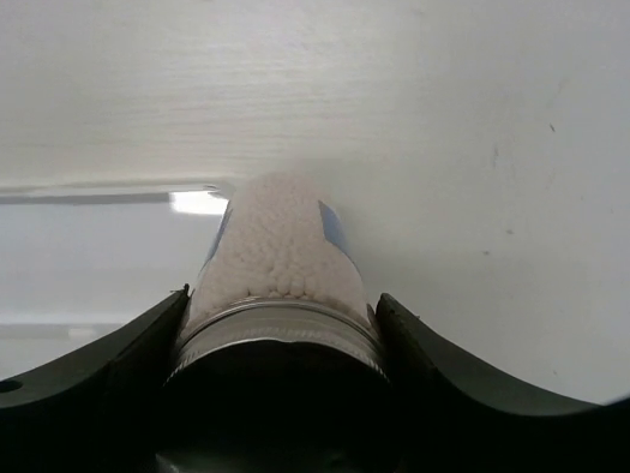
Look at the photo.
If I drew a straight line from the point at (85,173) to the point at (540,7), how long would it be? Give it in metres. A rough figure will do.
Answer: 0.33 m
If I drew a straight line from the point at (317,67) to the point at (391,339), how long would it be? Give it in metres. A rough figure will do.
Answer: 0.25 m
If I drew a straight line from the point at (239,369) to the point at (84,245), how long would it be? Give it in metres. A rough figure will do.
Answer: 0.29 m
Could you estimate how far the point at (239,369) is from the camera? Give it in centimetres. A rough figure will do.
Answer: 9 cm
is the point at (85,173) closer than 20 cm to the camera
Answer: no
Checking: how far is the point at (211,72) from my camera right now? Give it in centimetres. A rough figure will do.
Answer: 32 cm
